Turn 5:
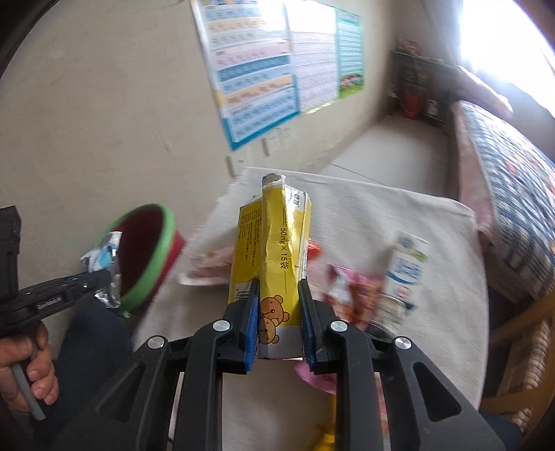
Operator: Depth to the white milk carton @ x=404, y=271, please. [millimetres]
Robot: 236
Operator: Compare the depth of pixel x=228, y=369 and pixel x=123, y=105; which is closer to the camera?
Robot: pixel x=228, y=369
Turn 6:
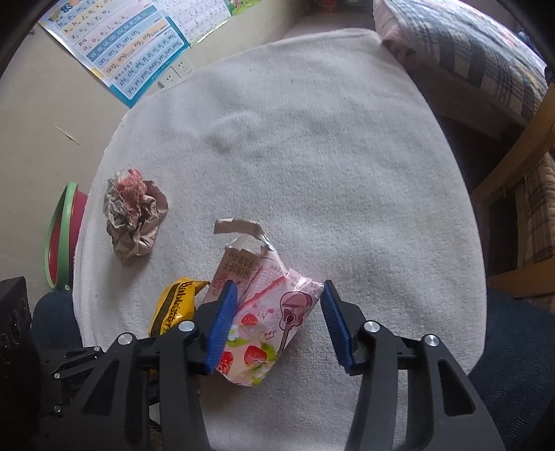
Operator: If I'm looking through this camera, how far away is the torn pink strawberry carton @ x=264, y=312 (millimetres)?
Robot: 106
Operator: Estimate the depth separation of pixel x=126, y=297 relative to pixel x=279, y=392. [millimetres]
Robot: 64
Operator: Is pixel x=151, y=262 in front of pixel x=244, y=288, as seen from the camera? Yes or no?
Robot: No.
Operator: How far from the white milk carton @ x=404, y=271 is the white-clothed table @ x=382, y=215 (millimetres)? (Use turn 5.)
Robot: 138
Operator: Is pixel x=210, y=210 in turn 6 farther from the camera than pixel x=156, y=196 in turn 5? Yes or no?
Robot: No.
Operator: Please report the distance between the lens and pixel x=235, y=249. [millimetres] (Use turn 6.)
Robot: 126
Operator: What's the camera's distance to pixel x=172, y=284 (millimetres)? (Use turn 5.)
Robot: 306
